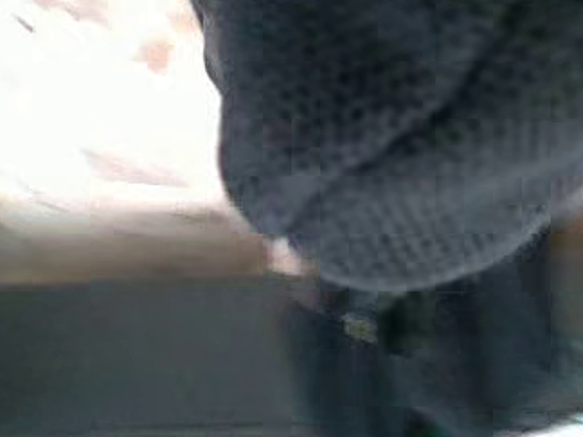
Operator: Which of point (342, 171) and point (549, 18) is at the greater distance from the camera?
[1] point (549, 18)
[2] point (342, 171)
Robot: 2
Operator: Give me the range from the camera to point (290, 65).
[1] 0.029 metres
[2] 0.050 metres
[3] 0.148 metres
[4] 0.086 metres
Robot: 4
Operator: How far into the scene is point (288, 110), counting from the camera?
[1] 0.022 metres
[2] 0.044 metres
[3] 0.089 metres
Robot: 3
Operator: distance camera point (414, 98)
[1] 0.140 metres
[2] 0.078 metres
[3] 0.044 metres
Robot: 2
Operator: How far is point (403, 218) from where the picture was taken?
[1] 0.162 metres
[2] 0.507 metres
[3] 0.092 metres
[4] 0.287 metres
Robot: 3
